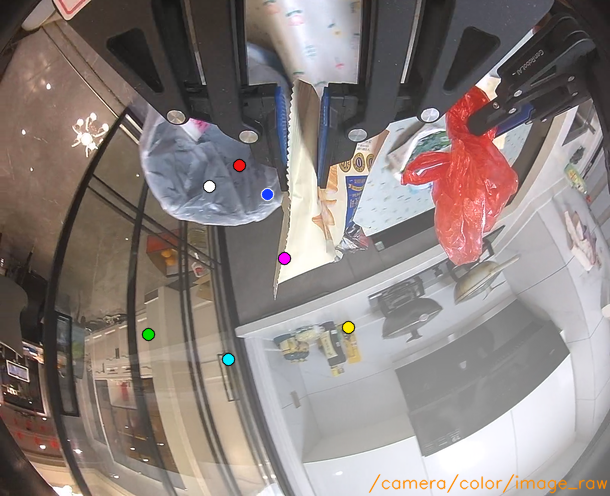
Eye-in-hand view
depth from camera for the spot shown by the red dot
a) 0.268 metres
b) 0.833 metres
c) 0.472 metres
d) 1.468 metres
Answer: c)
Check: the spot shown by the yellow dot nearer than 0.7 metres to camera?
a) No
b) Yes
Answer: a)
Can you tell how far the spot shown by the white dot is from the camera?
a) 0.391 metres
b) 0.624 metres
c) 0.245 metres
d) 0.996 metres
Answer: a)
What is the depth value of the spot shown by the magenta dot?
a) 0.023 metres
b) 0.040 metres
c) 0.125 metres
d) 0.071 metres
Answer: c)
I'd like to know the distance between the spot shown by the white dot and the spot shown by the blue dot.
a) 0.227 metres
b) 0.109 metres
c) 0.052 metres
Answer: b)
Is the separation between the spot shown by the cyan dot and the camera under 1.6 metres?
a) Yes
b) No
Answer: a)
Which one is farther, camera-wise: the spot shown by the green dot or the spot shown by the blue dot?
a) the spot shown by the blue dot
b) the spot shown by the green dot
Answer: b)
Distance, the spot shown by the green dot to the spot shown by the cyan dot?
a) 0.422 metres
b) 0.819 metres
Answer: a)
